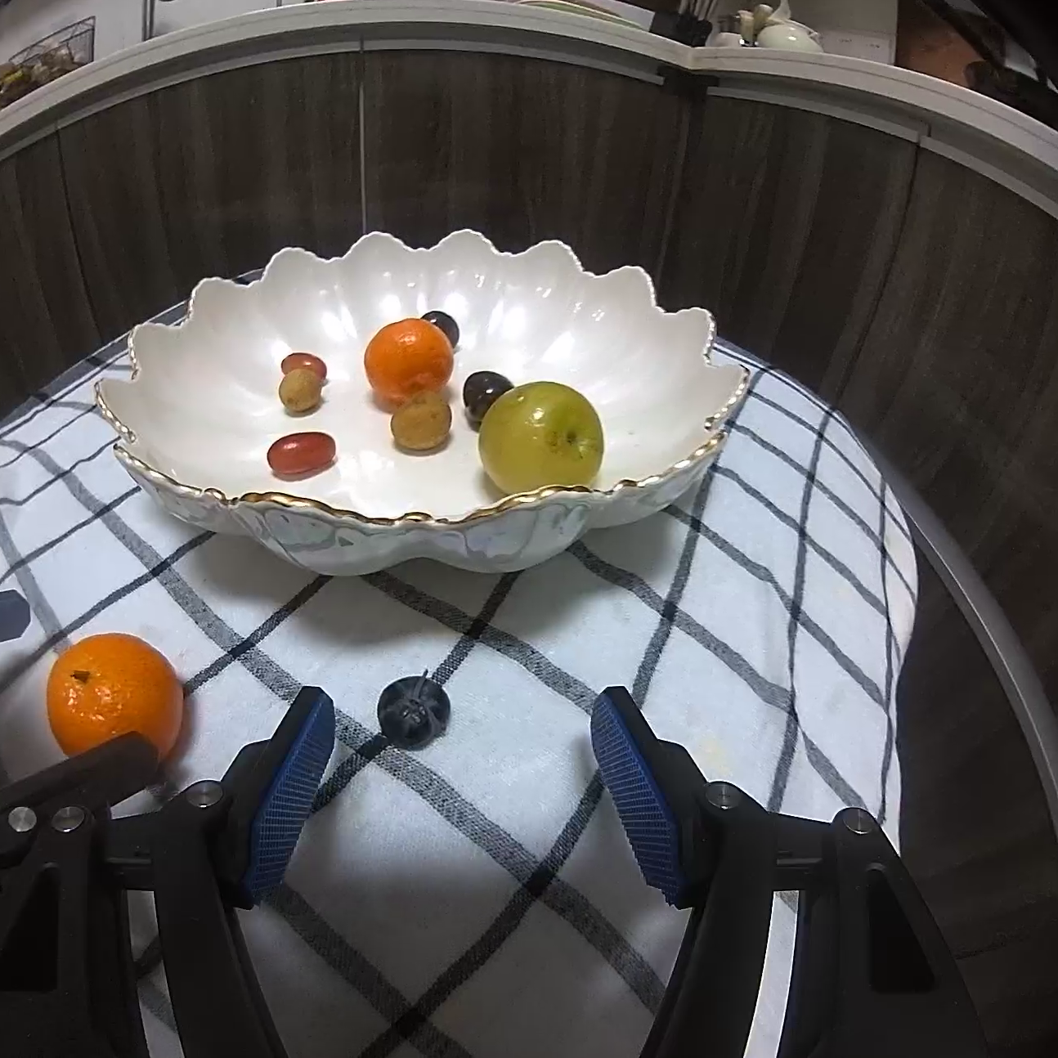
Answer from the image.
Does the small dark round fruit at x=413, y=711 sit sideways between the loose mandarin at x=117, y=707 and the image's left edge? no
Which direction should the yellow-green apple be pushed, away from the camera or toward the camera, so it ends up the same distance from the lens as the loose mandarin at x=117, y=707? toward the camera
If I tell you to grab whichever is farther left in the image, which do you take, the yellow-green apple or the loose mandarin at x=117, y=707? the loose mandarin
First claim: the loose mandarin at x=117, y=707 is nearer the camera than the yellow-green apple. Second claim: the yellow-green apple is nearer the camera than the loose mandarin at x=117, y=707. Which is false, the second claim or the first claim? the second claim
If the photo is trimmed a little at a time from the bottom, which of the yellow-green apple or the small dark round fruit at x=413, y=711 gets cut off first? the small dark round fruit
